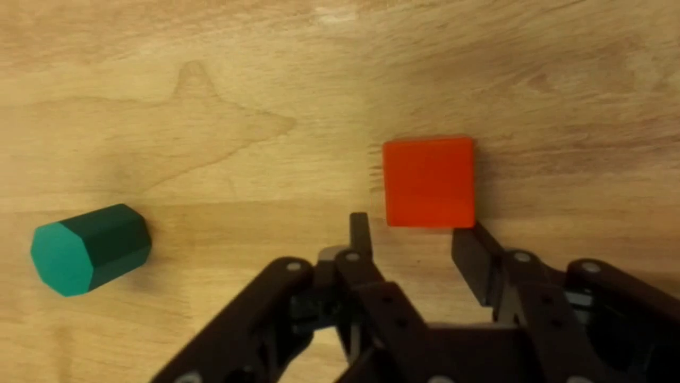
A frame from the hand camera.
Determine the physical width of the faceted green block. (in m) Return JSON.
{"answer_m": 0.036}

